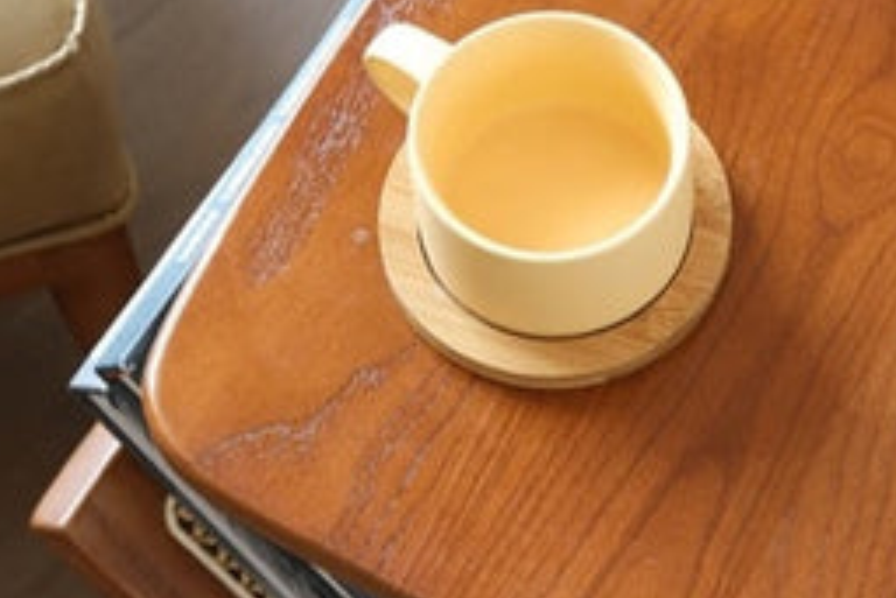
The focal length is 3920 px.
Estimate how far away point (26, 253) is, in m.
1.541
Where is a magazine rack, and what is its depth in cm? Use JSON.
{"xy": [754, 424], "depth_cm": 117.1}
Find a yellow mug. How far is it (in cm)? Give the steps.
Pixel: (544, 166)
Endpoints: (418, 26), (635, 312)
Span in the image = √((635 − 418)² + (312 − 26)²) = 359 px
Real span ≈ 10.8 cm
Depth = focal length × real span ÷ span in the image = 3920 × 10.8 ÷ 359 = 117.9 cm
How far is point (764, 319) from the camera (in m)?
1.186
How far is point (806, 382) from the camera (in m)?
1.178
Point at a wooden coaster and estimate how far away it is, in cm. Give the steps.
Pixel: (561, 347)
Endpoints: (404, 305), (719, 281)
Span in the image = √((719 − 404)² + (305 − 281)²) = 316 px
Real span ≈ 9.5 cm
Depth = focal length × real span ÷ span in the image = 3920 × 9.5 ÷ 316 = 117.8 cm
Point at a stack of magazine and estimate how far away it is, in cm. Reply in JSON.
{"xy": [260, 568], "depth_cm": 127.6}
